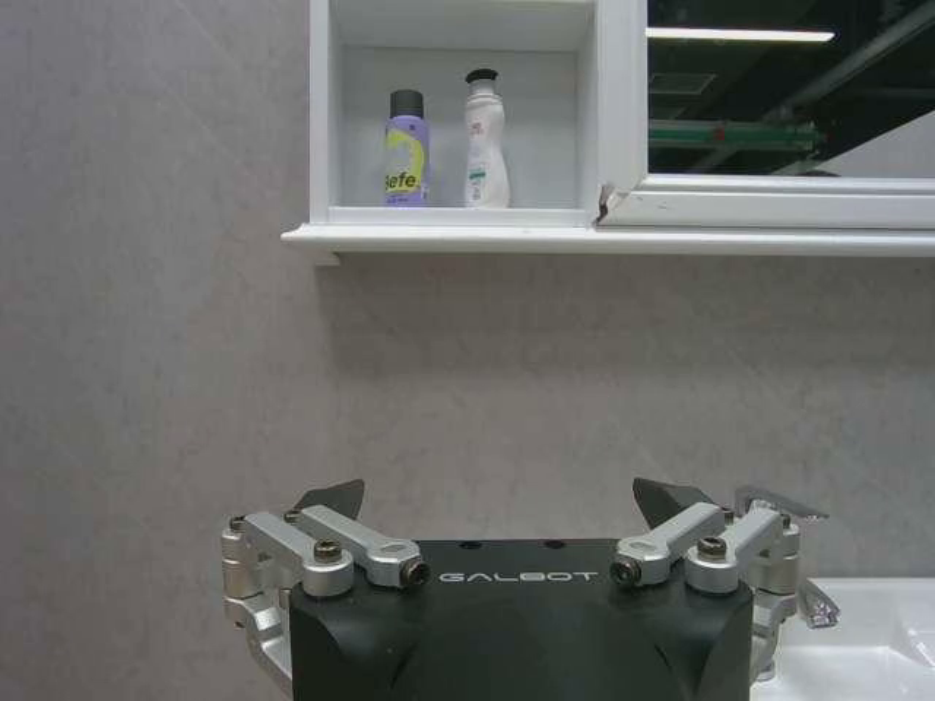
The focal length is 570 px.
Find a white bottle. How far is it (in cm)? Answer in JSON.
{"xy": [488, 183], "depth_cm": 57.3}
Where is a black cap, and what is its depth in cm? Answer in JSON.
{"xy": [403, 101], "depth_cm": 56.4}
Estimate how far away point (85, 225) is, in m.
0.639
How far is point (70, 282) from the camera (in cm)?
63.9
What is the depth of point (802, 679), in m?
0.585
